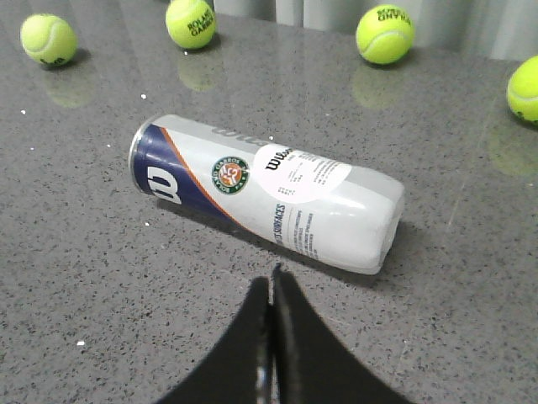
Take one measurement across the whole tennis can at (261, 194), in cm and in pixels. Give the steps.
True size ≈ 6.8 cm
Endpoints: (250, 230), (277, 144)
Apparent size = √((277 - 250)² + (230 - 144)²) = 90 px
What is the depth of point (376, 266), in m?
0.282
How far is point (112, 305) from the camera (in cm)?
30.6
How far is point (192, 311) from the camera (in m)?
0.298
